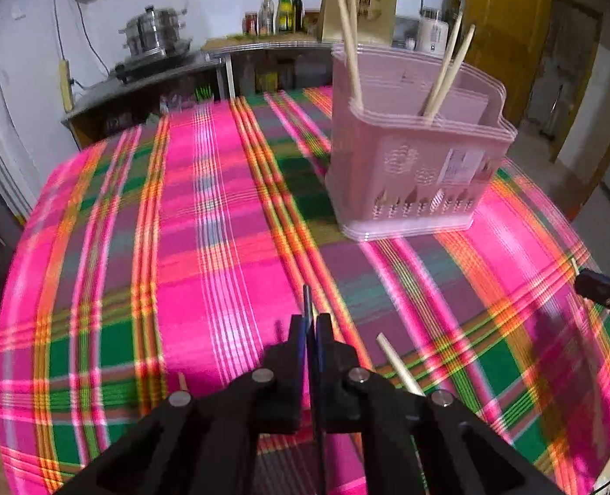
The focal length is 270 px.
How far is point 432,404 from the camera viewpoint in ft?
0.20

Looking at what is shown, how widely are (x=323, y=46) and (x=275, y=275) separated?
1.00 metres

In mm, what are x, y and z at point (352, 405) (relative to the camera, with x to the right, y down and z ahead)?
(14, 47, 68)

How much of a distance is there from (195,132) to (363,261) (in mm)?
311

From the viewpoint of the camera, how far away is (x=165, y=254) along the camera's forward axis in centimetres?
21.3

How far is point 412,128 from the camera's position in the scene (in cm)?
14.9

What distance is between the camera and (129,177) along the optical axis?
0.950 feet

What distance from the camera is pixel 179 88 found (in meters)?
0.87

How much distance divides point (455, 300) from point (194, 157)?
1.073 feet

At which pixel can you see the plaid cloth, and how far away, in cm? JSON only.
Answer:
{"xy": [208, 259], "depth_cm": 21.1}

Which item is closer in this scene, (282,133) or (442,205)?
(442,205)

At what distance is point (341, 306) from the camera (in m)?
0.19

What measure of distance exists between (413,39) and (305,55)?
55.1 centimetres

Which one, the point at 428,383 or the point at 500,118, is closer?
the point at 428,383

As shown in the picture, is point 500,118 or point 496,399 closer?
point 496,399

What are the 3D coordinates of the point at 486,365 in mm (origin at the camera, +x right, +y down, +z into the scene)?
(136, 88, 153)

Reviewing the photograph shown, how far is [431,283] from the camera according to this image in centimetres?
19.8

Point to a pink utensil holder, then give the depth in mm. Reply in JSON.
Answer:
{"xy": [417, 163], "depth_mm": 173}

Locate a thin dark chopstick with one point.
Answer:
[307,302]

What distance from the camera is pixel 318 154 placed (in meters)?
0.31
